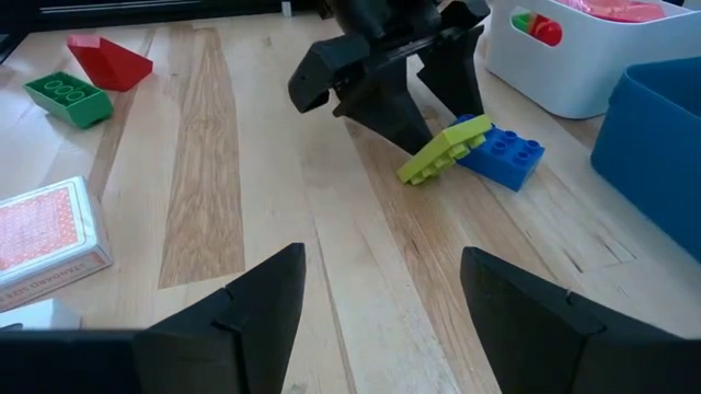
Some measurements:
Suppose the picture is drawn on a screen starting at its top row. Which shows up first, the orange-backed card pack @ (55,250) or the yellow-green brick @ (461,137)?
the yellow-green brick
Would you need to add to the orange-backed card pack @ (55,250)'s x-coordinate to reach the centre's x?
yes
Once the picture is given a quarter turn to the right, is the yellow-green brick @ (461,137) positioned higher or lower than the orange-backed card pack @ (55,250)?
lower
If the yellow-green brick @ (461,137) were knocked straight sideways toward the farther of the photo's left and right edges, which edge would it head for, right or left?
left
